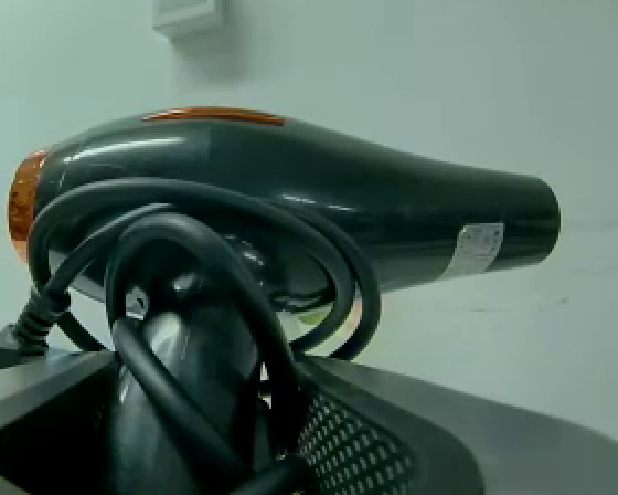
Q1. How far does the camera sit from the hair dryer at (290, 195) in centimeters? Answer null if you can't see it.
A1. Maybe 11.0 cm.

Q2. In this photo, does the surface at (462, 352) lie less than 20 cm from the point the shot was taken from? Write 1 for yes and 0 for no.
A2. 0

Q3. What's the 3D distance the surface at (254, 301) to the surface at (250, 244) in centimeters?
A3. My estimate is 1.9 cm.

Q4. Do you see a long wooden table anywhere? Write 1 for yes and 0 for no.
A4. 0

